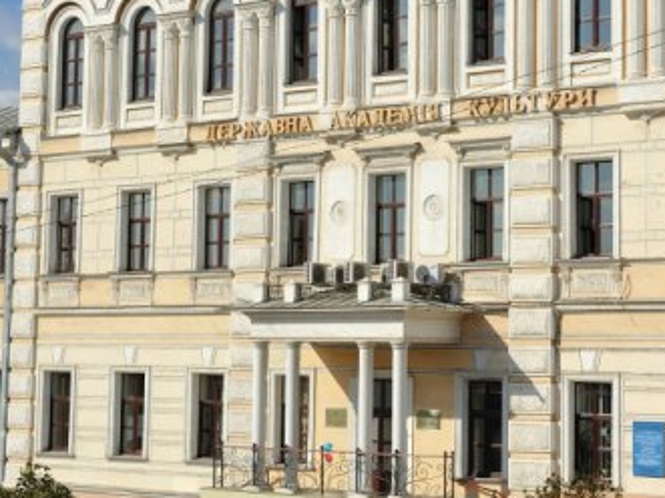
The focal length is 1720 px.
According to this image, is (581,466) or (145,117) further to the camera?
(145,117)

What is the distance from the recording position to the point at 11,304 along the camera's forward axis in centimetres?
4049

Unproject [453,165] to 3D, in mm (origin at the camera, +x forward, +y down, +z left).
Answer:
(33132, -1614, -2331)

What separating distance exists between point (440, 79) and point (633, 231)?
5.10 metres

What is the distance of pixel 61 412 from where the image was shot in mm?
39994

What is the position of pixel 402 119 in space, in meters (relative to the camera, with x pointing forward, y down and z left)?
(33.73, -2.55, -1.39)

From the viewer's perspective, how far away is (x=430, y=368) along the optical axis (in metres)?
33.2

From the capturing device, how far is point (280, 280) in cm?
3560

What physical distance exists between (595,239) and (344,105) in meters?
6.20

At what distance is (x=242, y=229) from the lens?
36156mm

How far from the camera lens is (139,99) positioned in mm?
38988

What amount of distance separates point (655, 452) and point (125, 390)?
43.6ft

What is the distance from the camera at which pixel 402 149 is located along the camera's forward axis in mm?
33688

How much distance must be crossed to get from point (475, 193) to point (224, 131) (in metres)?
6.57

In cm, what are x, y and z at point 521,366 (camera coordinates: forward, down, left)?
(3192, 217, -350)

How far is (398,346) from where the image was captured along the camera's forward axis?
32159mm

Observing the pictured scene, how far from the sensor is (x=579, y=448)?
3155 centimetres

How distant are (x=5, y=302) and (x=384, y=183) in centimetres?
1119

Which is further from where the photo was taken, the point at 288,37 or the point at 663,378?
the point at 288,37

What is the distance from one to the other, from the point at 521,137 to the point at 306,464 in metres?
8.05

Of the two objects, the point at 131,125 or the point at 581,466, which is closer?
the point at 581,466
